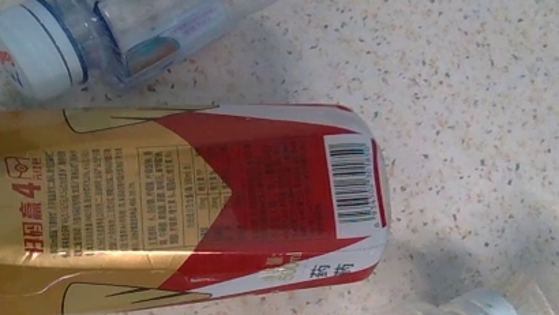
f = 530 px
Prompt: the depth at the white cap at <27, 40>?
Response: Maybe 0.165 metres.

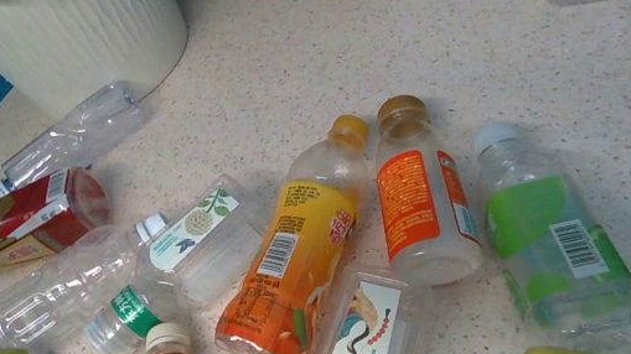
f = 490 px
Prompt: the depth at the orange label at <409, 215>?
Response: Maybe 0.308 metres.

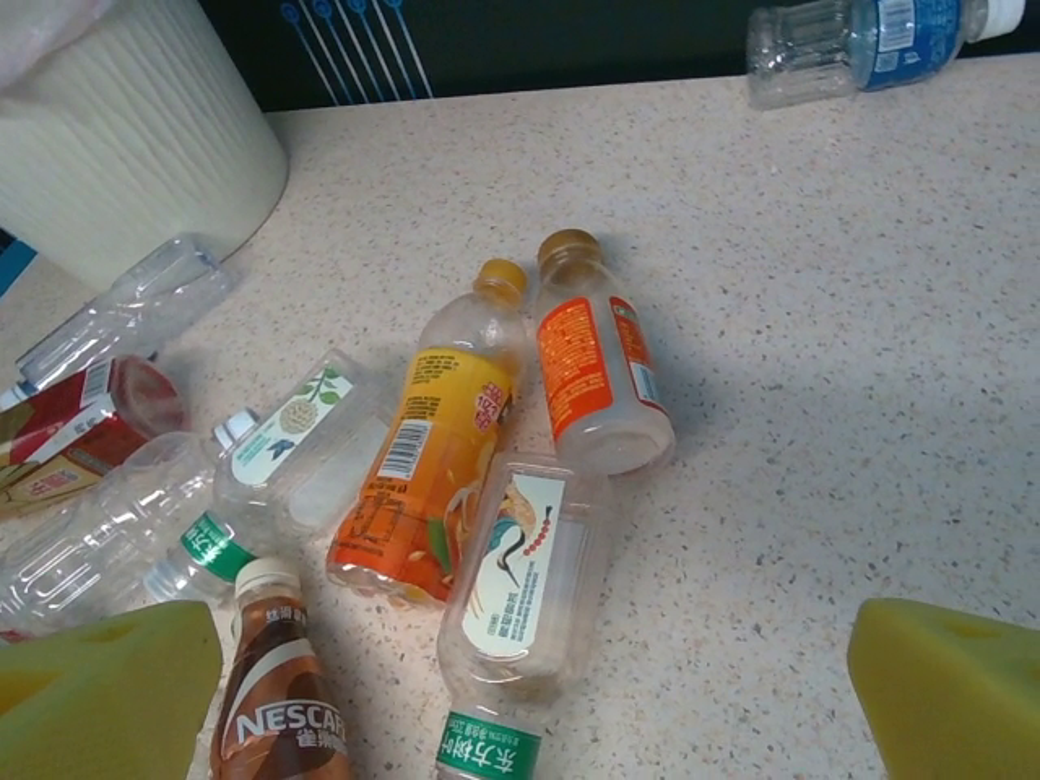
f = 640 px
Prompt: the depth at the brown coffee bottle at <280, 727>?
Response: Maybe 0.261 metres.

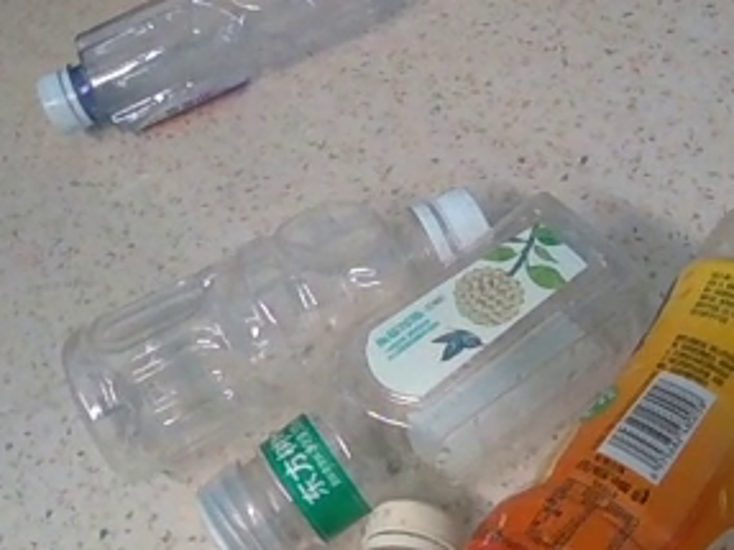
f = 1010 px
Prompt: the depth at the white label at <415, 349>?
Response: Maybe 0.322 metres.

